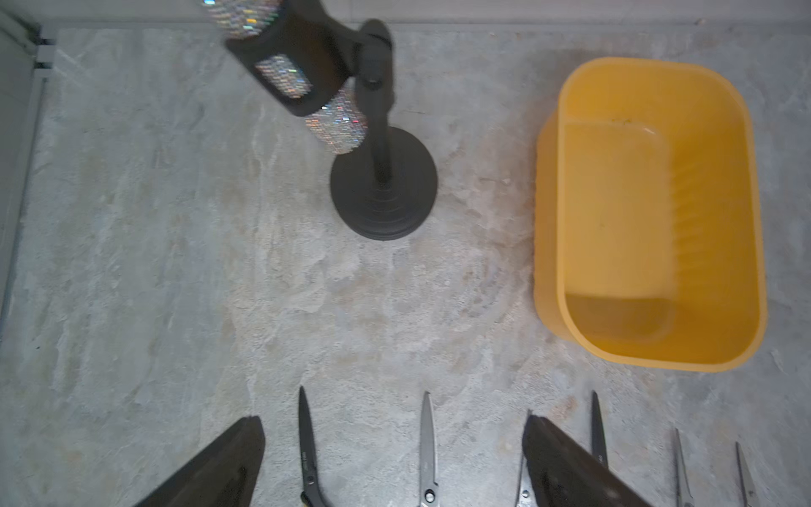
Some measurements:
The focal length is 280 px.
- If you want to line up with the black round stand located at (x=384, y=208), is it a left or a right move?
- Left
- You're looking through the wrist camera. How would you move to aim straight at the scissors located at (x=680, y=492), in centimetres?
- Right 25.5 cm; down 20.2 cm
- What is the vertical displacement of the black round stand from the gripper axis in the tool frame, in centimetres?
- Up 0.6 cm
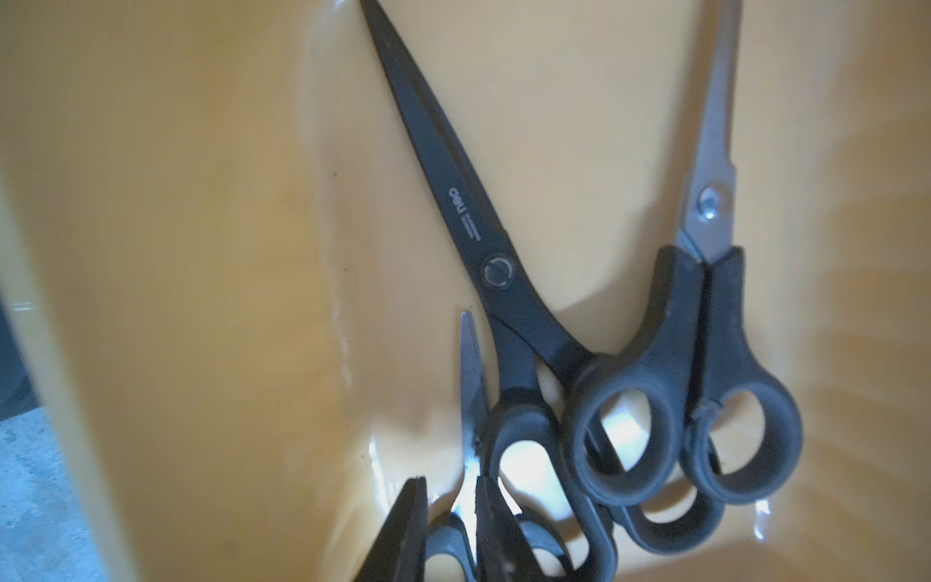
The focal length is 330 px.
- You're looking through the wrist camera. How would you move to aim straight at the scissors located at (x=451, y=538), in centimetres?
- Left 0.2 cm; down 2.7 cm
